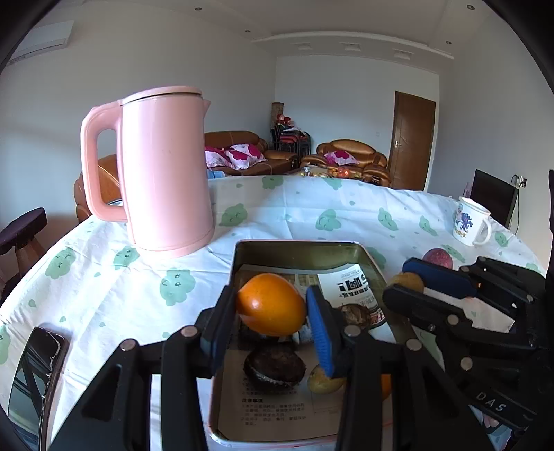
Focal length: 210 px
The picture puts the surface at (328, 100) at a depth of 3576mm.
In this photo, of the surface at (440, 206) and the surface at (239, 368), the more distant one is the surface at (440, 206).
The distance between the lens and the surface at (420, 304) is 93mm.
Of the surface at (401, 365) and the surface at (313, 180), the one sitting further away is the surface at (313, 180).
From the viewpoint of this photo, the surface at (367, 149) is 3343mm away.
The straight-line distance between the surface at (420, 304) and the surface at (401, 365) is 50mm.
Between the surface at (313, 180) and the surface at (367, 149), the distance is 3667mm.
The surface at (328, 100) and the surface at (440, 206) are 4212mm apart.
